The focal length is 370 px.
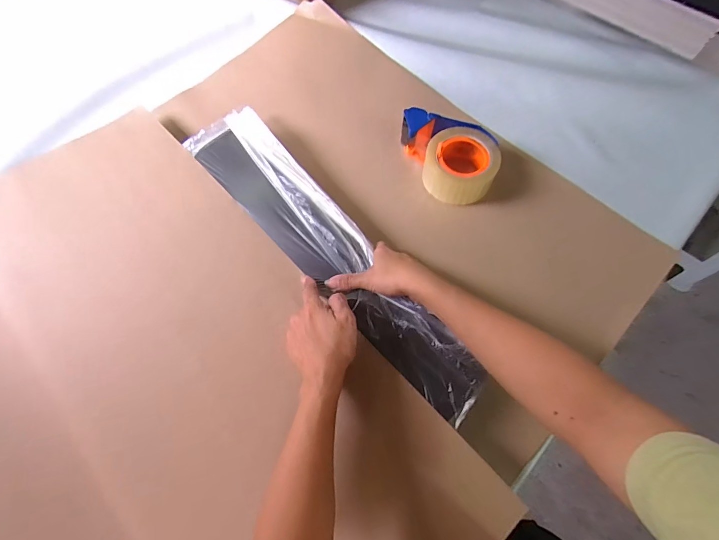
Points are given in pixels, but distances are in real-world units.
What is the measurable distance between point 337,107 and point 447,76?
20.0cm

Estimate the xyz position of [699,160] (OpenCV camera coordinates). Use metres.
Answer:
(0.484, -0.156, 0.522)

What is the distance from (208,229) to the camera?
0.50m

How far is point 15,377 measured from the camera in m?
0.45

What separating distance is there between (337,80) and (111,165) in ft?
1.22

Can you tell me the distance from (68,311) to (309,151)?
39.1cm

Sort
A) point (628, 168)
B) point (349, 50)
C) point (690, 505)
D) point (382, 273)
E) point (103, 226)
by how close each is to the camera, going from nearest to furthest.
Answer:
1. point (690, 505)
2. point (382, 273)
3. point (103, 226)
4. point (628, 168)
5. point (349, 50)

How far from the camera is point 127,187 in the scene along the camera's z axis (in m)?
0.52

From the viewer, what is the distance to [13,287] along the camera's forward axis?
0.48 metres

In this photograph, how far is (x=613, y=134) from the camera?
57.3 cm

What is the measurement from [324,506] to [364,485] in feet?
0.26

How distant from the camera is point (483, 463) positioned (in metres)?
0.38

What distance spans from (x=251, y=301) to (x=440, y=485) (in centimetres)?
29.5

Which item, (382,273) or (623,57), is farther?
(623,57)

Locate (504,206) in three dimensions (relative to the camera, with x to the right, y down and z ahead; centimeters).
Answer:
(22.1, -9.6, 56.0)

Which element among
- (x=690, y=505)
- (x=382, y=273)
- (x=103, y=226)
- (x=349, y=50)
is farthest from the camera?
(x=349, y=50)

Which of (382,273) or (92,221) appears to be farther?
(92,221)

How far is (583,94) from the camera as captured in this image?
1.926ft

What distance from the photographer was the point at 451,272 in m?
0.51

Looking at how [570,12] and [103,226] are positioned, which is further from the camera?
[570,12]

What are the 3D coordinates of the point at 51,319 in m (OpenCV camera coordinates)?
(-0.374, 0.060, 0.458)

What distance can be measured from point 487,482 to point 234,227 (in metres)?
0.42

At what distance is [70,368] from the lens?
0.44 m
